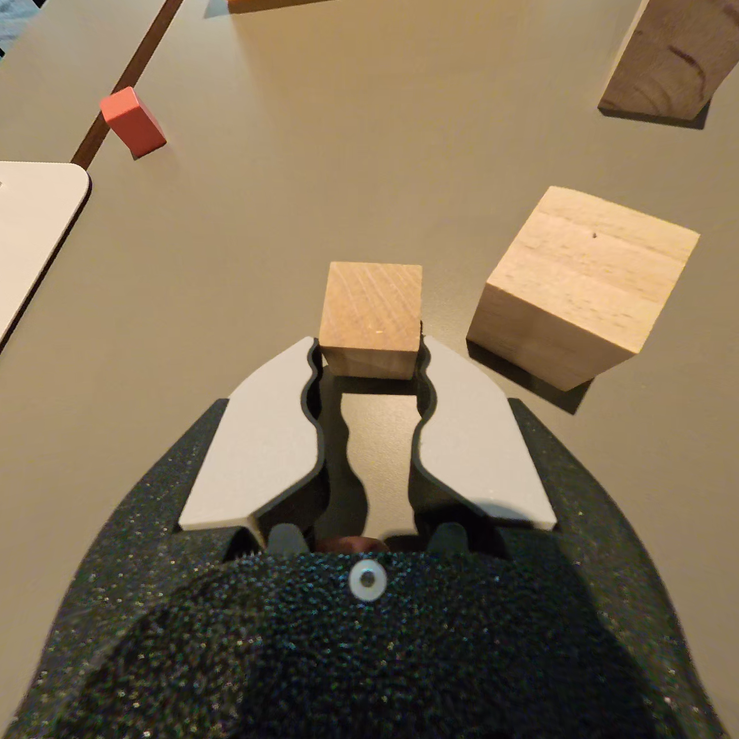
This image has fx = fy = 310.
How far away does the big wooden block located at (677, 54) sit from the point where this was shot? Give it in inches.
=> 5.9 inches
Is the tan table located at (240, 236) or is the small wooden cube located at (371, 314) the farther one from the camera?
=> the tan table
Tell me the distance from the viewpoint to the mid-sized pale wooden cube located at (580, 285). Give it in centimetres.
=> 10.4 centimetres
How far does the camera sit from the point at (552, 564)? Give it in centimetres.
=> 5.6 centimetres
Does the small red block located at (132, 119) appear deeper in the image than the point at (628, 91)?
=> yes
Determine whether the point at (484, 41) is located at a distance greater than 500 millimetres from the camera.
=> no
